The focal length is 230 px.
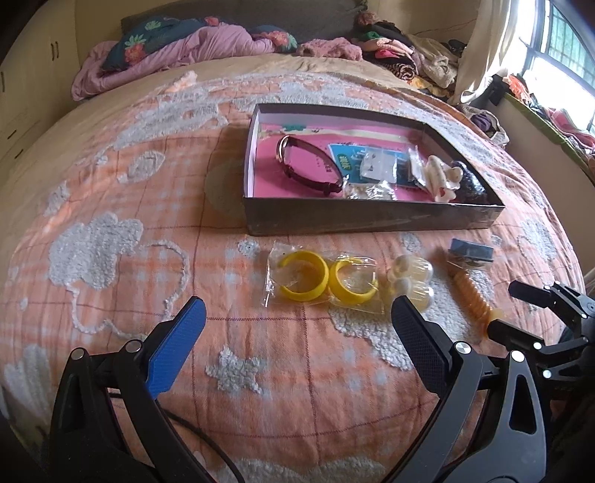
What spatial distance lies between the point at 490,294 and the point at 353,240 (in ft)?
0.546

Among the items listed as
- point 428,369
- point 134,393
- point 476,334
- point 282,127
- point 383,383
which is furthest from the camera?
point 282,127

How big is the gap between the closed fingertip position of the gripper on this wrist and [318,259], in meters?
0.039

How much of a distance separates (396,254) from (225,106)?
394 mm

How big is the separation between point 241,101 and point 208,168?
0.244m

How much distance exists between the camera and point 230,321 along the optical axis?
14.3 cm

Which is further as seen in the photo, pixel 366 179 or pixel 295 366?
pixel 366 179

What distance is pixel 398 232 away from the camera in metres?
0.203

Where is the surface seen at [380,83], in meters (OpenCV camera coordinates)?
(0.321, -0.587, 0.691)

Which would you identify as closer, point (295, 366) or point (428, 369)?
point (428, 369)

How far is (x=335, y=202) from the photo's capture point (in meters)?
0.167

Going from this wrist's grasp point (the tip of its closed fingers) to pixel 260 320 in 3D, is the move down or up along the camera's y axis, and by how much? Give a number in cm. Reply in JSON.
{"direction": "down", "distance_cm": 2.1}

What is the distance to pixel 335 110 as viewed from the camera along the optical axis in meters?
0.321

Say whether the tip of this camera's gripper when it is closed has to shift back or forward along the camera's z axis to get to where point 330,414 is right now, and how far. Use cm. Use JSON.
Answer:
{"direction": "back", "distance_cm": 1.9}

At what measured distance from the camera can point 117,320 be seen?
0.425 feet

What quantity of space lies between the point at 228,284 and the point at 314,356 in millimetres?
78

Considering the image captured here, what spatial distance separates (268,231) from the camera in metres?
0.185

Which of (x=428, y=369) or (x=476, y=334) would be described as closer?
(x=428, y=369)

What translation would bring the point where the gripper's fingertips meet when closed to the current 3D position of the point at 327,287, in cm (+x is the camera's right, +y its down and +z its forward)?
(2.2, 0.1, 2.9)

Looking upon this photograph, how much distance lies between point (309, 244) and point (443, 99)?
1864 mm

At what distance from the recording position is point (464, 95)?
3.577 ft

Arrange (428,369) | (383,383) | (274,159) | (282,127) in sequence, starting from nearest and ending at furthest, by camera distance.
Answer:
(428,369), (383,383), (274,159), (282,127)

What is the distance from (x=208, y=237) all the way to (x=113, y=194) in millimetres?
167

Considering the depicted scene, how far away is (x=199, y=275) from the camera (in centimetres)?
15.9

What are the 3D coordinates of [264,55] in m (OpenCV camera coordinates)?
(-0.191, -1.057, 1.018)

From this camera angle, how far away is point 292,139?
0.238 m

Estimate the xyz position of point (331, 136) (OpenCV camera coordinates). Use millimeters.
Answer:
(49, -144, 307)
